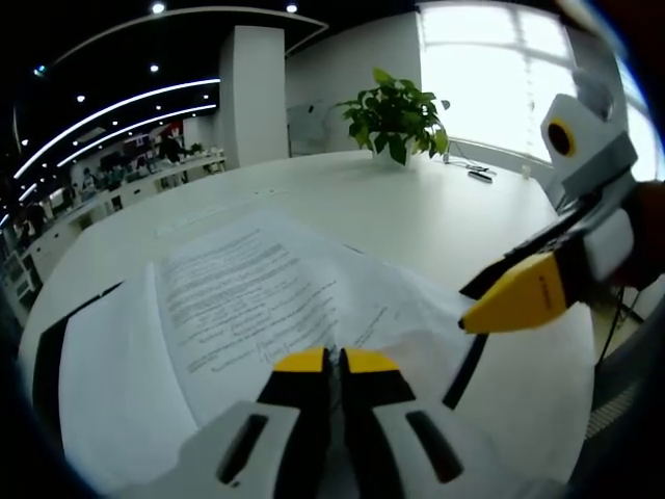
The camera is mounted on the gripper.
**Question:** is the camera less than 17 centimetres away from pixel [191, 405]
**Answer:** Yes

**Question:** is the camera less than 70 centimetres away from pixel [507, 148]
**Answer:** No

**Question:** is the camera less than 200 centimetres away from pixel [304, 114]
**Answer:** No

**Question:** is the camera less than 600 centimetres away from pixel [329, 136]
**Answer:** Yes

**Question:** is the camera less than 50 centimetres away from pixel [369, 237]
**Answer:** Yes

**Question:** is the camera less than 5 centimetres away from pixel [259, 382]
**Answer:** No

